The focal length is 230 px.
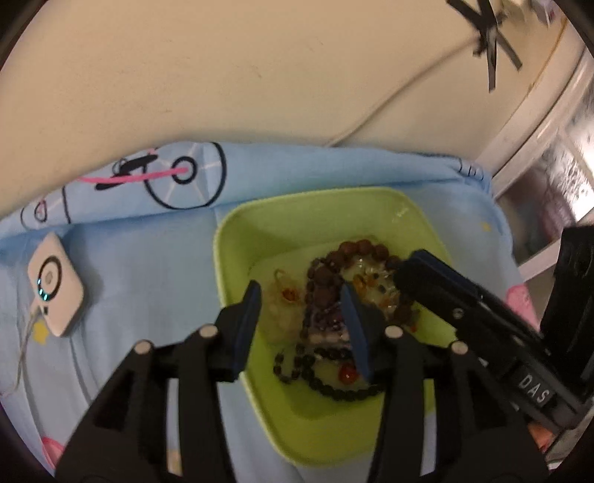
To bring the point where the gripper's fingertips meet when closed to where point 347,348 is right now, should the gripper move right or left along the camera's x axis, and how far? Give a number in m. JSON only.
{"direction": "right", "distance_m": 0.036}

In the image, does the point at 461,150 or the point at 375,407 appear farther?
the point at 461,150

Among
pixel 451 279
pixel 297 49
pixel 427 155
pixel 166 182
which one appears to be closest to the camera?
pixel 451 279

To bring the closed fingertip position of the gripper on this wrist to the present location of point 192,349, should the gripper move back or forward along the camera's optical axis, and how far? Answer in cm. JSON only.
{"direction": "back", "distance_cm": 6.5}

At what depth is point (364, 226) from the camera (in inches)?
8.11

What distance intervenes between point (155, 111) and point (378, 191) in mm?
200

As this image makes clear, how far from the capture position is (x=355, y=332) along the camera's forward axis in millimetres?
89

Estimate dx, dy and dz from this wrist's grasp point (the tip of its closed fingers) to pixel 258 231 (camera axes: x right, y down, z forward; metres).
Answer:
(-0.030, -0.038, 0.036)

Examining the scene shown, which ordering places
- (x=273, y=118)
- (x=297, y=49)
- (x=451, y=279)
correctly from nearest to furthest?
1. (x=451, y=279)
2. (x=297, y=49)
3. (x=273, y=118)

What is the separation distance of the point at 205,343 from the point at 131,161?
16.1 centimetres

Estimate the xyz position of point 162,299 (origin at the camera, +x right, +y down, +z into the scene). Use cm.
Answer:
(-10.5, 4.8, 14.8)

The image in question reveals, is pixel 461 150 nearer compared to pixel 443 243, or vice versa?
pixel 443 243

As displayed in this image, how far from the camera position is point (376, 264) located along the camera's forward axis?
199 mm

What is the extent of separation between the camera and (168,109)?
141 millimetres

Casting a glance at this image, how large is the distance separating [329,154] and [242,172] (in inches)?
3.50

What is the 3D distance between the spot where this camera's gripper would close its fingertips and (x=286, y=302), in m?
0.045

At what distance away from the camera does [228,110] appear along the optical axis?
16.5 centimetres

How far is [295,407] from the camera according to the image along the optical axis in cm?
13.1

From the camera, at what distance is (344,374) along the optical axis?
14.4 centimetres

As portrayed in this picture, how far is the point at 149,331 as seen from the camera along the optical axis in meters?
0.134

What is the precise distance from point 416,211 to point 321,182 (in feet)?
0.311

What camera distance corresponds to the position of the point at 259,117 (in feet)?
0.602

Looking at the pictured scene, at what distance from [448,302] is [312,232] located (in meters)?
0.119

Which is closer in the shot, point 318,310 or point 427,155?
point 318,310

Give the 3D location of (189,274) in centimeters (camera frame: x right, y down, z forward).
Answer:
(-8.6, 3.0, 16.3)

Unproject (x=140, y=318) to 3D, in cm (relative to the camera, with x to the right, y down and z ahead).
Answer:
(-12.1, 6.3, 13.5)

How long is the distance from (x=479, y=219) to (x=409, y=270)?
294 mm
